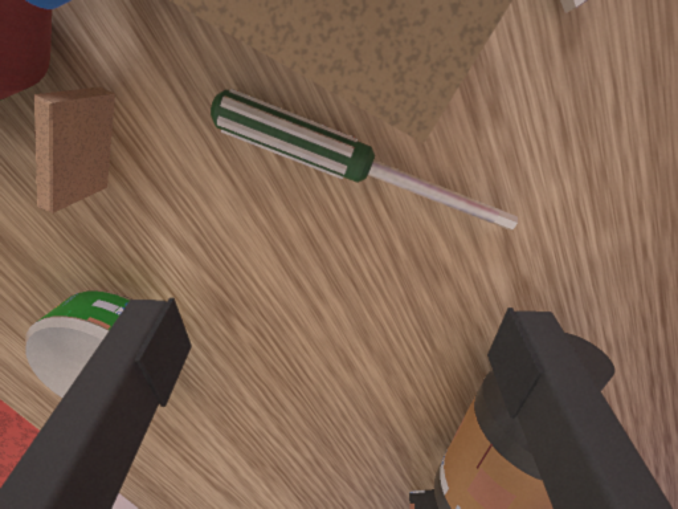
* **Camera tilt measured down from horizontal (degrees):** 60
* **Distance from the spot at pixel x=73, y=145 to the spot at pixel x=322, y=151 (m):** 0.111
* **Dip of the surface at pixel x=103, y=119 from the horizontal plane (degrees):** 90
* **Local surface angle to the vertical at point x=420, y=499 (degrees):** 0
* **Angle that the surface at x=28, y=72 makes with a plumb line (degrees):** 7
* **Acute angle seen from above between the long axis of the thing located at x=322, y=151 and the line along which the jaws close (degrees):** 18
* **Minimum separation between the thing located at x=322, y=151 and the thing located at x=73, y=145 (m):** 0.052
